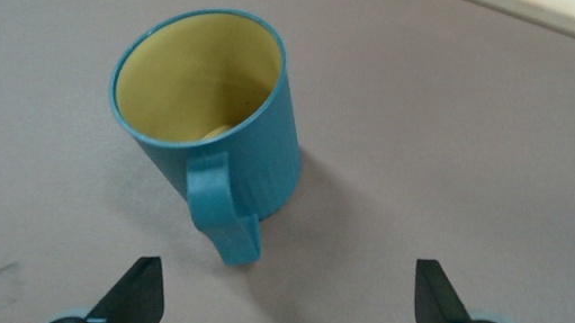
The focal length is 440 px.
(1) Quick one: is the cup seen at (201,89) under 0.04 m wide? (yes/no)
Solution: no
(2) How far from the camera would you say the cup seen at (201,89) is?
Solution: 25.0 cm
